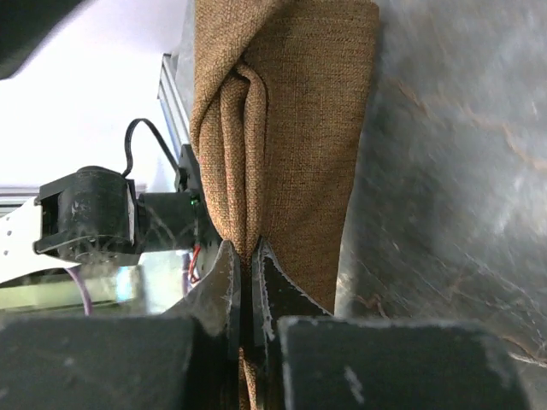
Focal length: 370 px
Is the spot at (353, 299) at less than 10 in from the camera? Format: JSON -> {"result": true}
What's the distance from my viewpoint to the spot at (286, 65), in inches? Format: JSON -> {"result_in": 5.8}
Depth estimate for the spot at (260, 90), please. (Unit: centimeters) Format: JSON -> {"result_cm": 12.8}
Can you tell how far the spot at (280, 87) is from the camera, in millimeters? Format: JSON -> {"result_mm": 148}
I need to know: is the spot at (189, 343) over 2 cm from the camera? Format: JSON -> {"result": true}
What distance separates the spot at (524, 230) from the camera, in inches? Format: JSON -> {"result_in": 4.7}
